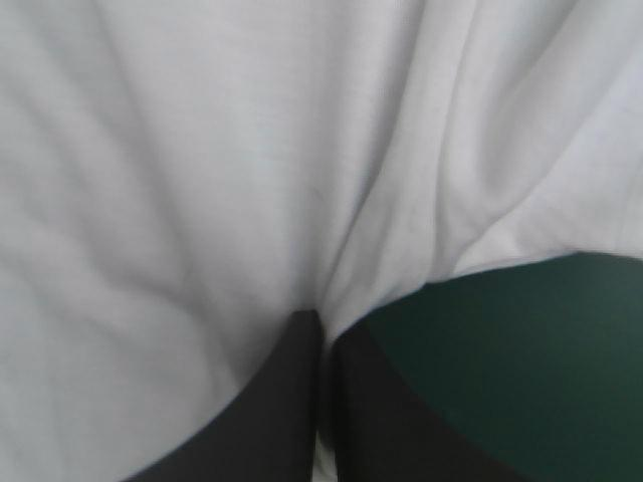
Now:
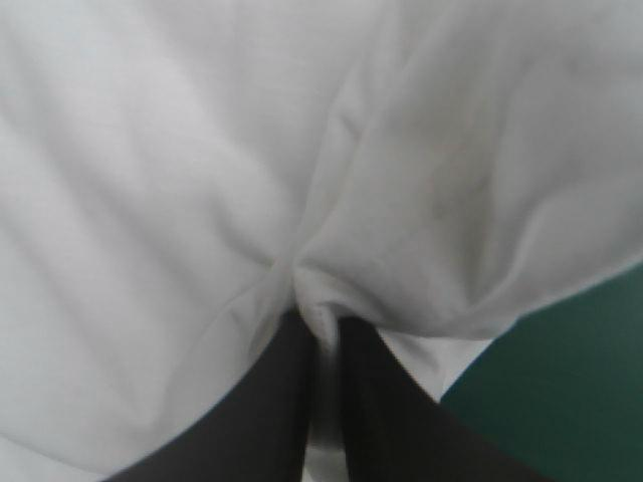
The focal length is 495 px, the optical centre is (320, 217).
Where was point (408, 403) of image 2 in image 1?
on the gripper
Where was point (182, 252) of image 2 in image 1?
[47, 467]
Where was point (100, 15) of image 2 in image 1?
out of view
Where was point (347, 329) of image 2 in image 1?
on the gripper
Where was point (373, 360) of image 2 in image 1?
on the gripper
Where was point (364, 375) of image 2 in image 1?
on the gripper
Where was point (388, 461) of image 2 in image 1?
on the gripper
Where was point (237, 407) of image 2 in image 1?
on the gripper
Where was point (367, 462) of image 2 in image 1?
on the gripper
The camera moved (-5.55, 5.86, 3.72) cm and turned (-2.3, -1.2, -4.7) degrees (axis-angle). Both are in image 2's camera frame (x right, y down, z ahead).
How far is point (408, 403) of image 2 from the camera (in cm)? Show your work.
In image 1: it moves with the camera, so can't triangulate
Depth by eye ~ 8.0 cm
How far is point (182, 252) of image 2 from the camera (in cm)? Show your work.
In image 1: (47, 467)
Lens distortion: small
Corrected for the turn = (47, 467) rotated by (2.3, 1.2, 4.7) degrees = (47, 418)
Shift in y = 418 - 252 = 166 px
Pixels from centre = 418 - 217 = 201 px
Depth = (focal length * move down - pixels from centre * move ahead) / shift = (495 * 5.86 - 201 * 3.72) / 166 = (2900.7 - 747.72) / 166 = 2152.98 / 166 = 13.0 cm
